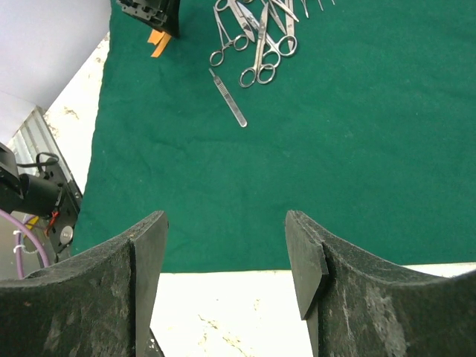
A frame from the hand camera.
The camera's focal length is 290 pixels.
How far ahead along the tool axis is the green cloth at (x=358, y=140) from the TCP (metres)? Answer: approx. 0.137 m
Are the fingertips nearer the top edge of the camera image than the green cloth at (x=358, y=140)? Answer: no
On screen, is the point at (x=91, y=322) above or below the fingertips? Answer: below
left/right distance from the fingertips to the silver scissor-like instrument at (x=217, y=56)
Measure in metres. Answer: 0.020 m to the left
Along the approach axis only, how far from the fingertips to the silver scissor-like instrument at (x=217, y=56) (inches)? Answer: approx. 13.3 in
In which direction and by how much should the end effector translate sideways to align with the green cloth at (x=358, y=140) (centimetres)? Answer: 13.0 cm to the right
